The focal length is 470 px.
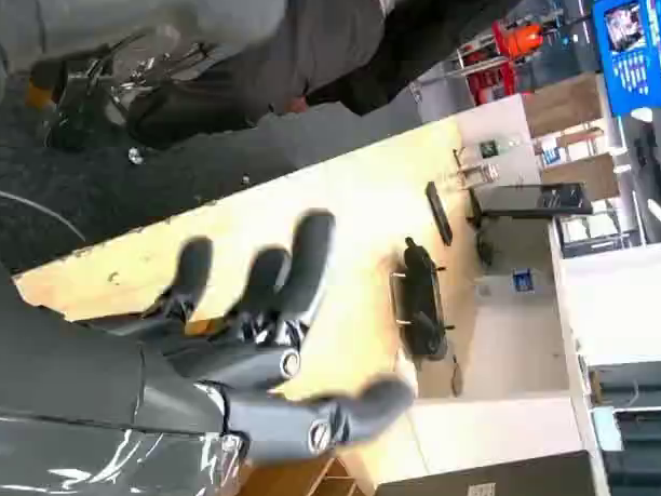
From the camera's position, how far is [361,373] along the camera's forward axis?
0.612 m

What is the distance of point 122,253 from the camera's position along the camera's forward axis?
313 mm

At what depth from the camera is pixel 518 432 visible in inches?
27.02

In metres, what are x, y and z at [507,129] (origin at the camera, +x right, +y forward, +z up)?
(0.531, 1.463, 0.360)

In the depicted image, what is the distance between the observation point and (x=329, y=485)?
0.998ft

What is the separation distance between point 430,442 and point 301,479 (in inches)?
19.89

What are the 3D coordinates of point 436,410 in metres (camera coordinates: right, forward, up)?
(0.159, 0.714, -0.244)

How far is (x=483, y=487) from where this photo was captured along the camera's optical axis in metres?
0.497

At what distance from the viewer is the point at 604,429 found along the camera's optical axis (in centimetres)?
73.7

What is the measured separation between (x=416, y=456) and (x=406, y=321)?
0.205 metres

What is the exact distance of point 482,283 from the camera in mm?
1383

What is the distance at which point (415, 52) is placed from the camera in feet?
3.092

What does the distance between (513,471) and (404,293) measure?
1.066 feet

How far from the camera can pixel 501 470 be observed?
1.657 ft

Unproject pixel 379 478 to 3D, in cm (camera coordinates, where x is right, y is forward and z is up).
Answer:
(6.2, 60.2, -29.7)
